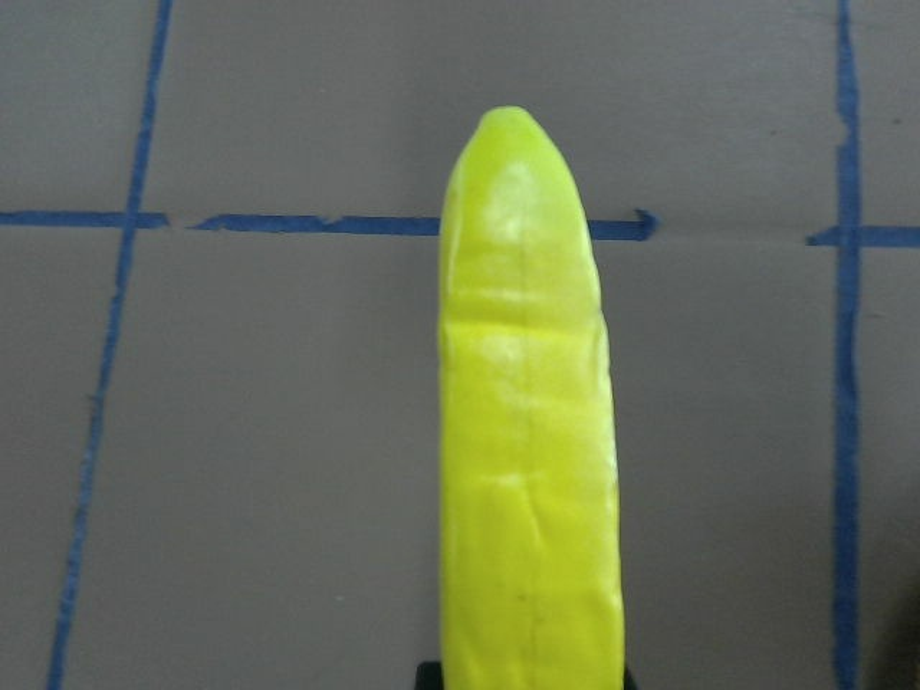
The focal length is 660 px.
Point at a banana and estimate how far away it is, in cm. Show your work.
Pixel: (532, 600)
Opposite edges: (442, 398), (611, 397)
Size in the image = √((611 − 442)² + (398 − 397)²) = 169 px
Actual size ≈ 3.0 cm
Distance = focal length × actual size ÷ size in the image = 660 × 3.0 ÷ 169 = 11.7 cm
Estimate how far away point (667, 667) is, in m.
0.30
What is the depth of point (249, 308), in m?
0.38
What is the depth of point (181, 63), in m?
0.42
